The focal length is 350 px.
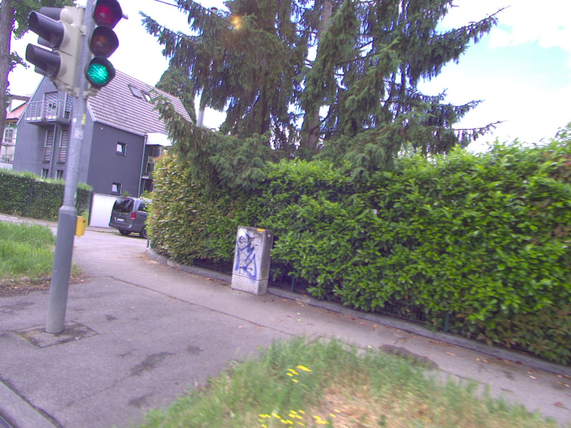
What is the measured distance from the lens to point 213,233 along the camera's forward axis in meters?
7.07

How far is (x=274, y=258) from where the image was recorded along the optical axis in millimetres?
6238

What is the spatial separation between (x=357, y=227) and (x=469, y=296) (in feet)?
5.80

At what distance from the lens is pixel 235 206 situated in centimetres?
693

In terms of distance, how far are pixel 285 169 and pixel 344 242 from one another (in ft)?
5.86

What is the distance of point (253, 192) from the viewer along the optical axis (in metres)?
6.77

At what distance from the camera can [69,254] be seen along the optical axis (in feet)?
11.5

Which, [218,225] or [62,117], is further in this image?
[62,117]

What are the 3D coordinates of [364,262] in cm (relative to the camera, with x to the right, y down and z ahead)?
(124, 73, 551)

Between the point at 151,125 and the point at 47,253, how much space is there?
77.4 ft

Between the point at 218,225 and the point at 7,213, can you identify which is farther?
the point at 7,213

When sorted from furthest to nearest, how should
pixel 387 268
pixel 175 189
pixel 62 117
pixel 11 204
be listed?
pixel 62 117 > pixel 11 204 > pixel 175 189 > pixel 387 268

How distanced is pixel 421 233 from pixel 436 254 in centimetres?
35

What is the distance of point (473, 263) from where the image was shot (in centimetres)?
470

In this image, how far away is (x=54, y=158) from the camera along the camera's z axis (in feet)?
83.1

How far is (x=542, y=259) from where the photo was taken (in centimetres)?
428

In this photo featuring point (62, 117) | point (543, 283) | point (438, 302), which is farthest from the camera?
point (62, 117)

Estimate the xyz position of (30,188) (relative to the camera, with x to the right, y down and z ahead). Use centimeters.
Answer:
(-1187, -112, 1629)

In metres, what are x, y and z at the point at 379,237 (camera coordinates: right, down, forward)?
(1.45, 0.34, 5.43)

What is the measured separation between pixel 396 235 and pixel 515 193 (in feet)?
5.25

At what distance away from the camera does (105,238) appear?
14533mm

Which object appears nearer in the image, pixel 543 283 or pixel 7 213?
pixel 543 283

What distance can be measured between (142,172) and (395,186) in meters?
24.6
